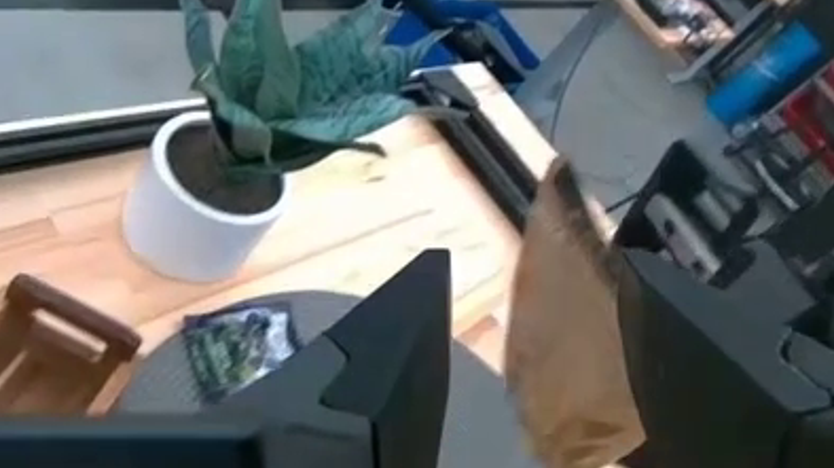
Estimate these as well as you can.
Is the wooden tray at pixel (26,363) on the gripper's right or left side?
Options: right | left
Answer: left
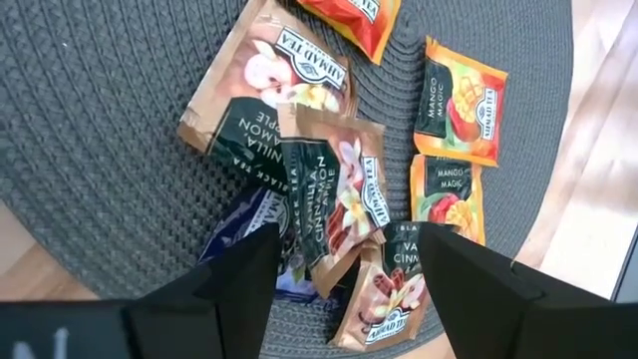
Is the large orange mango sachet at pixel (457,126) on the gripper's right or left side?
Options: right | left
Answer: right
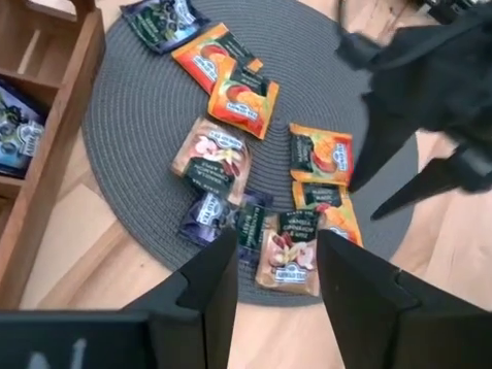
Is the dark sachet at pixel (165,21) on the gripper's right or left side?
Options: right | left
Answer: left
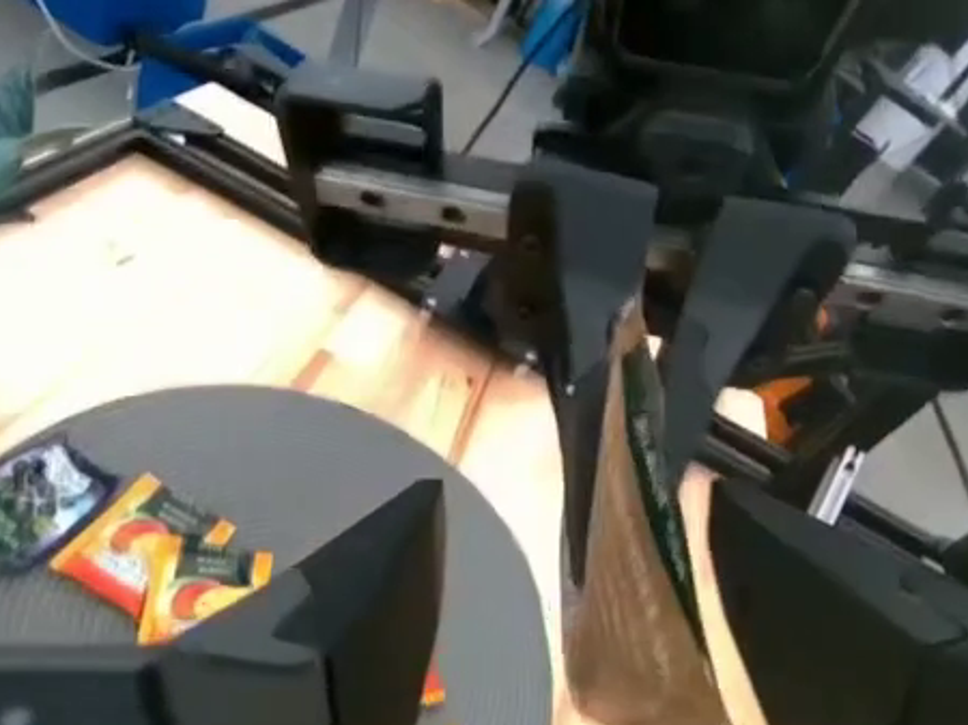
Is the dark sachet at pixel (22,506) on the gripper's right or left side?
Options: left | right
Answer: left
